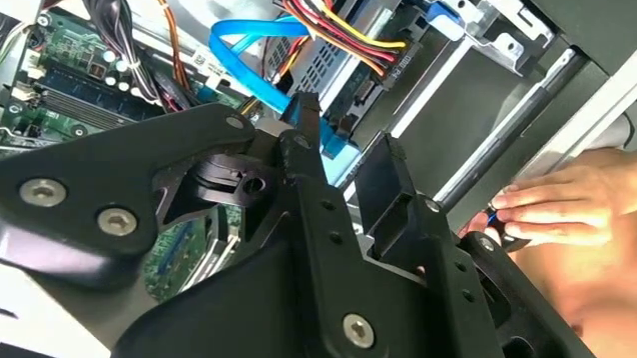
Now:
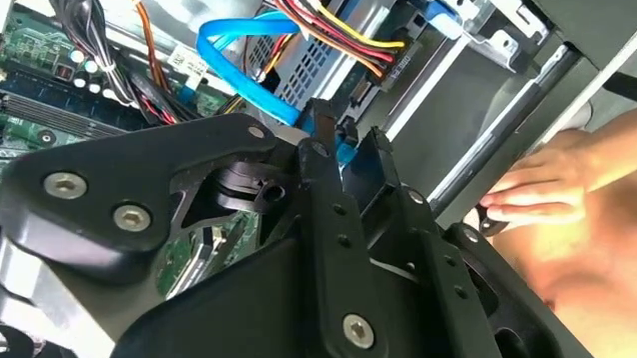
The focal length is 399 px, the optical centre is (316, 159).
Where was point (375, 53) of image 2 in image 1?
[376, 53]
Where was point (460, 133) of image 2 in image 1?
[467, 137]
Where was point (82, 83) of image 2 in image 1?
[113, 81]
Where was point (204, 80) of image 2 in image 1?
[225, 82]
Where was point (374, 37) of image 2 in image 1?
[377, 38]
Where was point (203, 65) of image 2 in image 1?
[222, 66]
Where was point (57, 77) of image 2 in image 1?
[91, 75]
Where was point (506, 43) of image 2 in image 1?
[511, 46]
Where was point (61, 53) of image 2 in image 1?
[95, 53]
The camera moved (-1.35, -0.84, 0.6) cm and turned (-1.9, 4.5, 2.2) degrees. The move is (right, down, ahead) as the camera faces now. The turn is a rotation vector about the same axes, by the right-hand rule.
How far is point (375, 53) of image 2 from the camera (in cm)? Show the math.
Same point in image 1: (376, 53)
Lens distortion: small
Without the rotation = (376, 53) rotated by (1.9, -4.5, -2.2) degrees = (340, 38)
Disparity in x = 340 - 375 = -35 px
Pixels from centre = 340 - 316 = 24 px
Depth = (focal length × move right - pixels from centre × move ahead) / disparity = (399 × (-1.35) - 24 × 0.6) / (-35) = (-538.65 - 14.4) / (-35) = -553.05 / (-35) = 15.8 cm
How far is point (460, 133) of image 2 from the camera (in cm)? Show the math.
Same point in image 1: (467, 137)
Lens distortion: small
Without the rotation = (467, 137) rotated by (1.9, -4.5, -2.2) degrees = (431, 119)
Disparity in x = 431 - 460 = -29 px
Pixels from centre = 431 - 316 = 115 px
Depth = (focal length × move right - pixels from centre × move ahead) / disparity = (399 × (-1.35) - 115 × 0.6) / (-29) = (-538.65 - 69) / (-29) = -607.65 / (-29) = 21.0 cm
